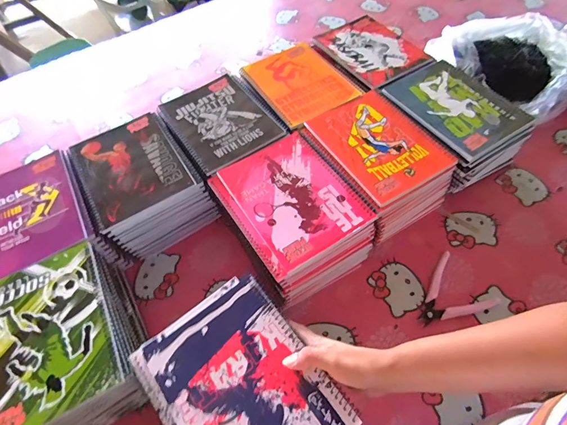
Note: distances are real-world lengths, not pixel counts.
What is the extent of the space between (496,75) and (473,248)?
45.4cm

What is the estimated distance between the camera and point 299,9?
984mm

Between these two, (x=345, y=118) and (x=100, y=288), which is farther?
(x=345, y=118)

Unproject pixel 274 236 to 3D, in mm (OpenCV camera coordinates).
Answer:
(-12, 32, 446)

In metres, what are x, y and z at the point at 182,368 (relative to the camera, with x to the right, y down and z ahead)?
(-0.111, 0.172, 0.364)

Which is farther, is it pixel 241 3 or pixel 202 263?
pixel 241 3

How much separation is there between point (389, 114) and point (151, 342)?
49.3 cm

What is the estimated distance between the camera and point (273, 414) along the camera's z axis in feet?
1.103

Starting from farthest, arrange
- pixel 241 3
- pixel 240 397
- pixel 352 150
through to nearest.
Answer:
pixel 241 3
pixel 352 150
pixel 240 397

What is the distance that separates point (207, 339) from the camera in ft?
1.245

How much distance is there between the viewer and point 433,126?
0.540m

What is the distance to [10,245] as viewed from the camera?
462 mm

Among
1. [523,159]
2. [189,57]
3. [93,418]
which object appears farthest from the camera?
[189,57]

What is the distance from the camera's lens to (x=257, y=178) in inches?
19.73

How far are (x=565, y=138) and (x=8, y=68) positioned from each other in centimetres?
238.9

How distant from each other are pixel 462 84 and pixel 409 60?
11.0 centimetres

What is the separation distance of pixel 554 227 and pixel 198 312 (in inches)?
23.21

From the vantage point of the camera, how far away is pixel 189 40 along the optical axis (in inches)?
37.17

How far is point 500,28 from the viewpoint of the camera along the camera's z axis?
0.734 m

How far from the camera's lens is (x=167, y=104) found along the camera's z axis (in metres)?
0.605

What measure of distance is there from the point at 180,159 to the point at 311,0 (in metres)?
0.772

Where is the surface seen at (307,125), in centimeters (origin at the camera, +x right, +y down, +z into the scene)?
(4.1, -14.6, 55.1)

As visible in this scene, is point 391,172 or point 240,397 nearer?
point 240,397
